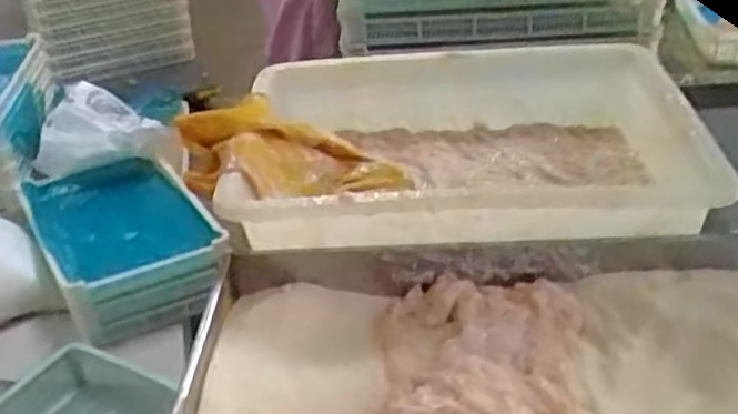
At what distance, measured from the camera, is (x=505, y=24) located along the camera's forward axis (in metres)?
1.447

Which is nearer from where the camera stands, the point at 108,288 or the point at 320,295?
the point at 320,295

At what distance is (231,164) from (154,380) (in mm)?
1042

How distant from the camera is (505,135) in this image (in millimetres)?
1065

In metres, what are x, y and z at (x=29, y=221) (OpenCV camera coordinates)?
(-0.862, 0.037, 2.176)

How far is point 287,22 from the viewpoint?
7.952 ft

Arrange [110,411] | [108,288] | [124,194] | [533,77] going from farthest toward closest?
[124,194] → [108,288] → [110,411] → [533,77]

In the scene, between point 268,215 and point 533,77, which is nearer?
point 268,215

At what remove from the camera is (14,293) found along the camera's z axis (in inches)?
79.37

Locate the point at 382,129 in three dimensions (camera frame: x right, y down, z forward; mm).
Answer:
(18, -104, 1136)

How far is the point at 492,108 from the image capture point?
1.100 metres

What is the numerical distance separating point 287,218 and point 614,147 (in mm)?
443

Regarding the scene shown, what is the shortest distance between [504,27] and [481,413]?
93.0 centimetres

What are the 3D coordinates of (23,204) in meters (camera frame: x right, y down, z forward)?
(-0.888, -0.006, 2.205)

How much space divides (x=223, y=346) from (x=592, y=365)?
31.6 cm

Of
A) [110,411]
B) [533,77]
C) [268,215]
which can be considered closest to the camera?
[268,215]

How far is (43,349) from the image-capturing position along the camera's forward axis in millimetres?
1973

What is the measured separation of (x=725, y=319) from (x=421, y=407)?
28.2 cm

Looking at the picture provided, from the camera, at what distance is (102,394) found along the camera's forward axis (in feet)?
5.847

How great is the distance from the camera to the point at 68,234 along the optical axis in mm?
2178

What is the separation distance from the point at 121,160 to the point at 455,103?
1425 millimetres

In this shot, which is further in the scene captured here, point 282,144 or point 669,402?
point 282,144

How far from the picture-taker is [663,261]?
0.790 m
